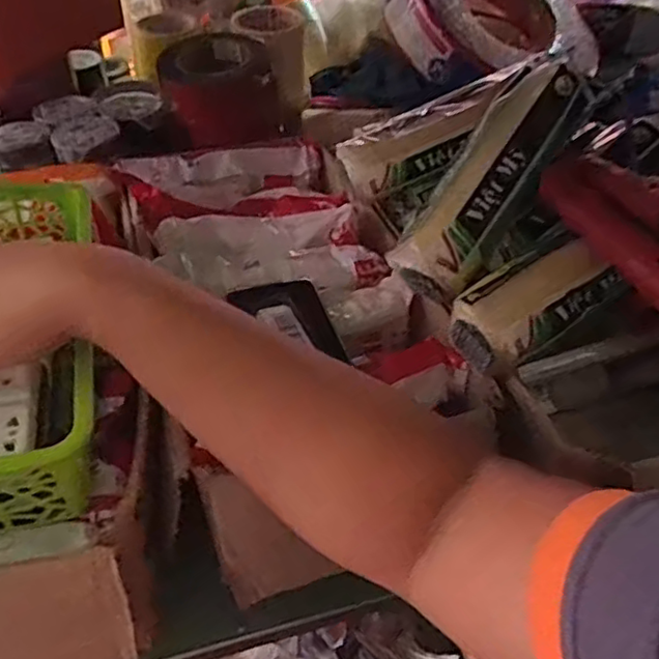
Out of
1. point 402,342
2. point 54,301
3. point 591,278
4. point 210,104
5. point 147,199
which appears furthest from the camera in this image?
point 210,104

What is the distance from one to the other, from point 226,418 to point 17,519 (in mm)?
154

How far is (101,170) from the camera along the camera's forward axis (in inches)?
27.41

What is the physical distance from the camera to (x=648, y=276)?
451mm

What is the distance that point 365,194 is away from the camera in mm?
609

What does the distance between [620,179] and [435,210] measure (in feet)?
0.437

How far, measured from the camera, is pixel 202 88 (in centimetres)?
74.5

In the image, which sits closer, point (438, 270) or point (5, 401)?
point (5, 401)

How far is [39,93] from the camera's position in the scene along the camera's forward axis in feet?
2.509

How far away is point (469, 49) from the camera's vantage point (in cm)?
84.8

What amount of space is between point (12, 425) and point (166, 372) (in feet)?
0.356

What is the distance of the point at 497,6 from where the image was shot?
3.653ft

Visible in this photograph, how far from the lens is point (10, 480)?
38.0cm

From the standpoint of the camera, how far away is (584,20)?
103.4 centimetres

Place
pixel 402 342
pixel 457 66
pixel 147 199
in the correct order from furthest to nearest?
1. pixel 457 66
2. pixel 147 199
3. pixel 402 342

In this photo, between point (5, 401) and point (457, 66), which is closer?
point (5, 401)

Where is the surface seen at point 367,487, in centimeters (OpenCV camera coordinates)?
(2.0, 8.4, 36.5)

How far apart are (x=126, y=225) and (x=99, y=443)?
0.896 ft

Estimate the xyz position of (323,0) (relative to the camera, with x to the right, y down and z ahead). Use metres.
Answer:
(-0.008, -0.490, 1.015)

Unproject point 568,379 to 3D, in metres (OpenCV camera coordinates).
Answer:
(0.196, 0.041, 0.559)

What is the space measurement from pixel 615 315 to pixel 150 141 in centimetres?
51.0

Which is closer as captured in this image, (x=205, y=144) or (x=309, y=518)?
(x=309, y=518)

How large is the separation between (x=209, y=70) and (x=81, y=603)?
21.72 inches
